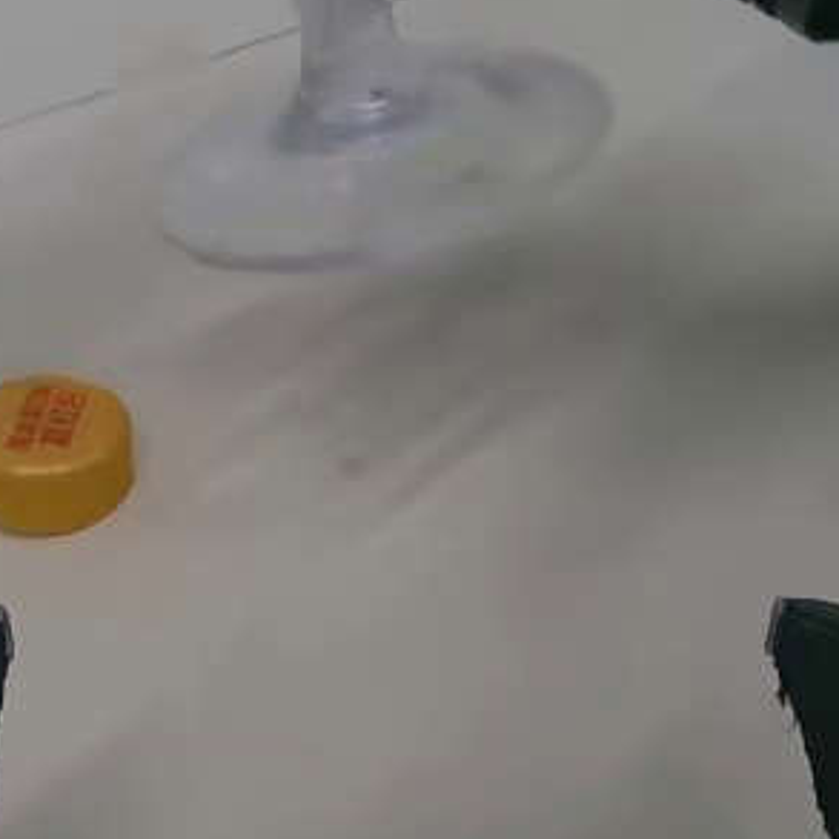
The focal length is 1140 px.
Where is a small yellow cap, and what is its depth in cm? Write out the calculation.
Pixel: (44, 442)
Edge pixels: (44, 379), (44, 536)
Apparent span = 536 - 379 = 157 px
Actual span ~ 2.8 cm
Distance = focal length * actual span / apparent span = 1140 * 2.8 / 157 = 20.3 cm
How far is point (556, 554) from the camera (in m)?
0.189
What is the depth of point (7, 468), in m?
0.183
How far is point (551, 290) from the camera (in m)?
0.245
